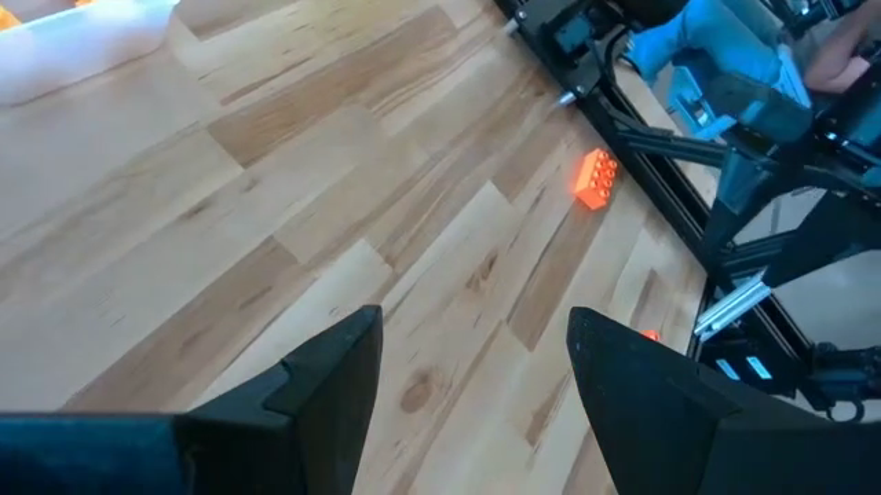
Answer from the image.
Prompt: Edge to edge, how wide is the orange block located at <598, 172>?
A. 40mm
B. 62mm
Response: A

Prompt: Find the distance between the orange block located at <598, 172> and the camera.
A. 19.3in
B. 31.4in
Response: A

